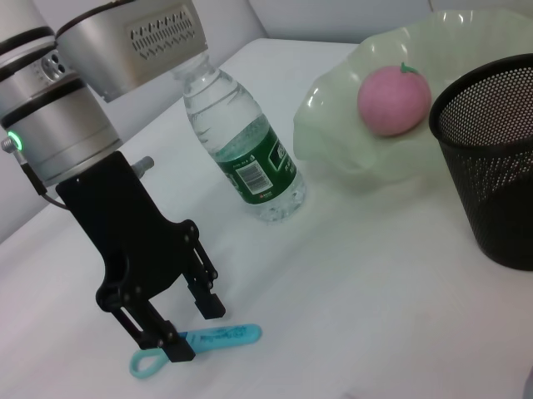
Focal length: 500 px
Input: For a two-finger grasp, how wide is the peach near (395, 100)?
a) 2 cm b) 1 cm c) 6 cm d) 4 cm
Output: c
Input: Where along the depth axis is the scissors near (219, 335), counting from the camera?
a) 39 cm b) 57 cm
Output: a
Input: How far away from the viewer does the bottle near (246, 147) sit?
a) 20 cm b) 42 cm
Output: b
